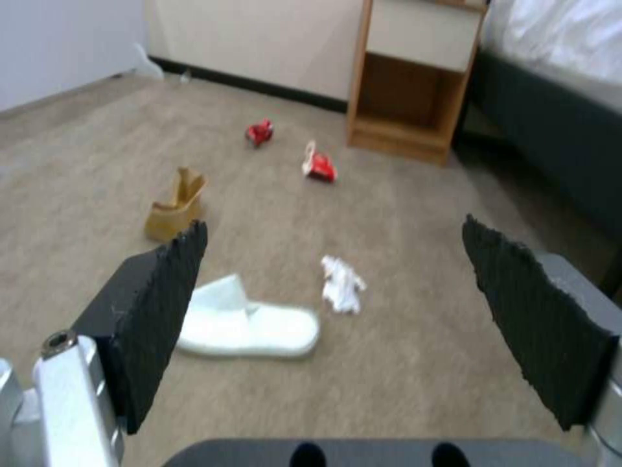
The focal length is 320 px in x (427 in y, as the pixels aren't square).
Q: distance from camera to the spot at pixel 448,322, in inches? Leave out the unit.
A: 25.7
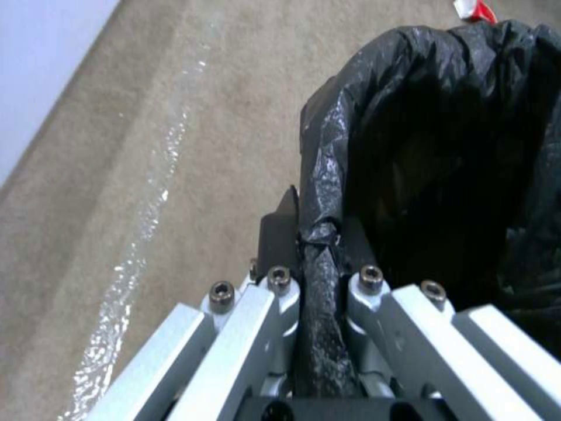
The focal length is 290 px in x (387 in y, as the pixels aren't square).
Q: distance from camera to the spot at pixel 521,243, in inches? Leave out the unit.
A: 6.7
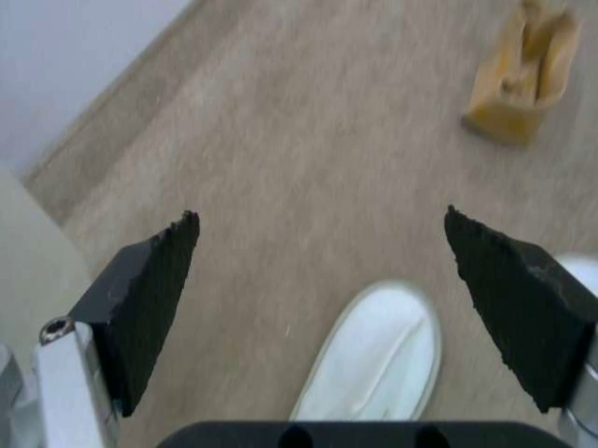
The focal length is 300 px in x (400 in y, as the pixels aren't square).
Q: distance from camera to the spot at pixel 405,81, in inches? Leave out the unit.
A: 21.5
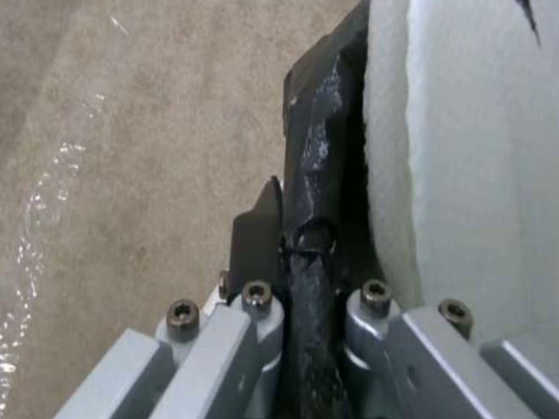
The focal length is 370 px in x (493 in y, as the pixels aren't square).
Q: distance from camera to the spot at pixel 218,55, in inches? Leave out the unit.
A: 28.1
